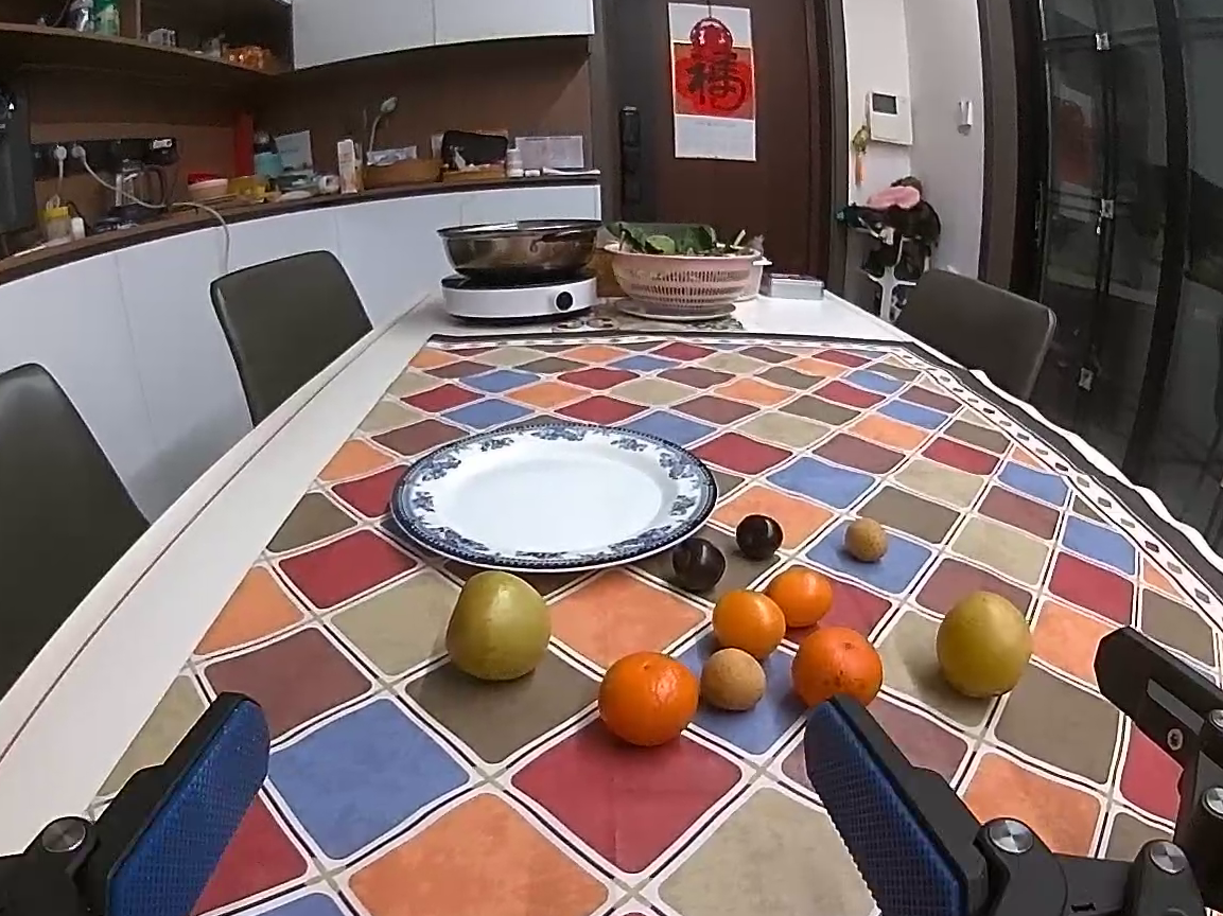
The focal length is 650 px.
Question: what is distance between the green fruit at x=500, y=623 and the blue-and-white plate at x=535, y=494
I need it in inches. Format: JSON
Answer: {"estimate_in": 7.6}

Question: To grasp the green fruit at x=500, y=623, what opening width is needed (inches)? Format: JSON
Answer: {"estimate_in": 1.7}

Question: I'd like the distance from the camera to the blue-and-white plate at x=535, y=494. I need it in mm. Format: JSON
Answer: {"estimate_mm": 457}

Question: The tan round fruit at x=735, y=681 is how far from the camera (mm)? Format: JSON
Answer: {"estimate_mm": 261}

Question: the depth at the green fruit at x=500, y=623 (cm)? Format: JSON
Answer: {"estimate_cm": 27.4}

